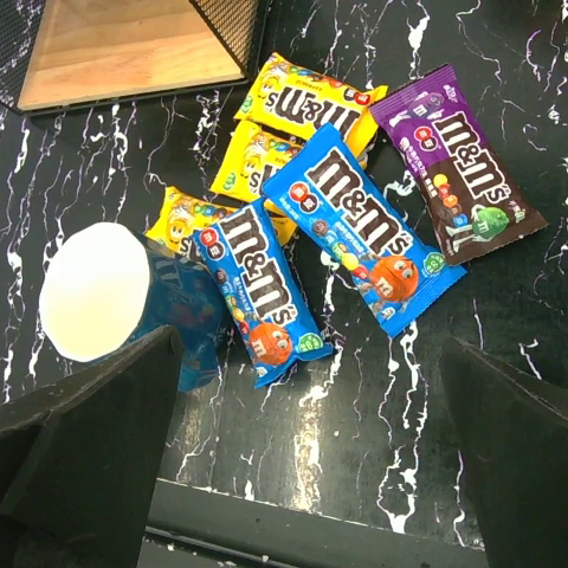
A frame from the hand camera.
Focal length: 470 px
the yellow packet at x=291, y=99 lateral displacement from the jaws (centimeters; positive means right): -1.2
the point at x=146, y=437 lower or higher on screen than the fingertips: lower
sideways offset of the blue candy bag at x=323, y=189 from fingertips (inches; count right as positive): 0.4
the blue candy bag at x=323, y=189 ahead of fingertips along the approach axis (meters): 0.166
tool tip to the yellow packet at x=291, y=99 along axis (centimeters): 26.0
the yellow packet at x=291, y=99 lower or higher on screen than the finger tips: higher
